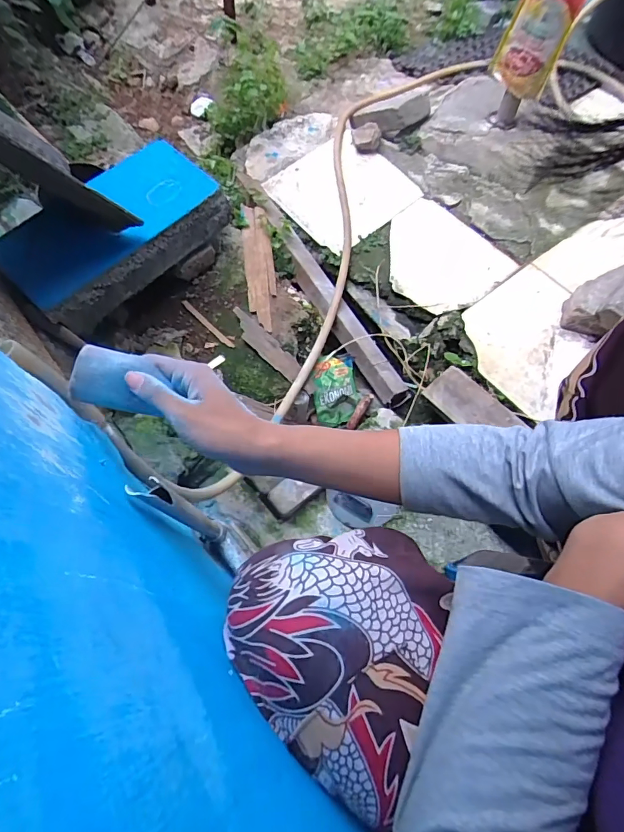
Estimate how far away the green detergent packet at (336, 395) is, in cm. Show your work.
Edges: (337, 356), (337, 427)
Actual span ≈ 14.9 cm
Span in pixels = 427 - 356 = 71 px
Focal length ≈ 430 px
Distance = focal length * actual span / span in pixels = 430 * 14.9 / 71 = 90.2 cm
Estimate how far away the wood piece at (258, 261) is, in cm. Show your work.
Edges: (252, 207), (266, 331)
Actual span ≈ 26.4 cm
Span in pixels = sqrt((266 - 252)^2 + (331 - 207)^2) = 125 px
Distance = focal length * actual span / span in pixels = 430 * 26.4 / 125 = 90.8 cm
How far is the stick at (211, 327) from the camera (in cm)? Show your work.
Edges: (182, 302), (233, 347)
Actual span ≈ 13.9 cm
Span in pixels = sqrt((233 - 182)^2 + (347 - 302)^2) = 68 px
Distance = focal length * actual span / span in pixels = 430 * 13.9 / 68 = 87.9 cm
